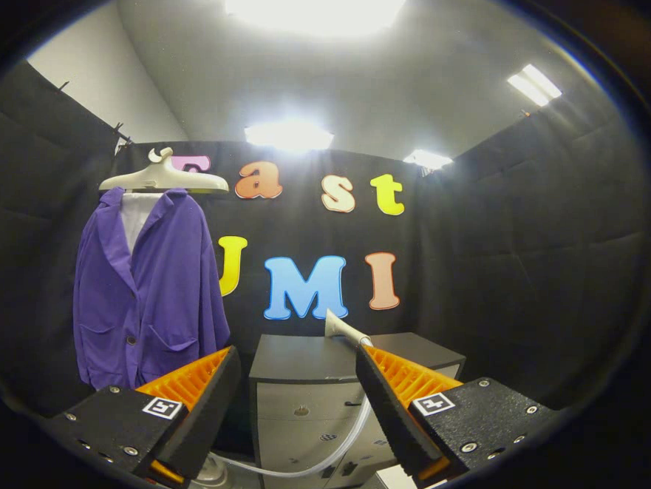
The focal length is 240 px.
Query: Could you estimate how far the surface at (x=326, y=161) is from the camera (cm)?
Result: 127.6 centimeters
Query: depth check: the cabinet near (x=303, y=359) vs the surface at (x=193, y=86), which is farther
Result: the surface at (x=193, y=86)
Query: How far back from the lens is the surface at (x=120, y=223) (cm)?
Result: 42.4 centimeters
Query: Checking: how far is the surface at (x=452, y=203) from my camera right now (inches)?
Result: 44.3 inches
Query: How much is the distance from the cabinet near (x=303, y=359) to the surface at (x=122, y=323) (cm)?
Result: 43.4 centimeters
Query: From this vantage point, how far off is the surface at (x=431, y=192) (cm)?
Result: 126.7 centimeters
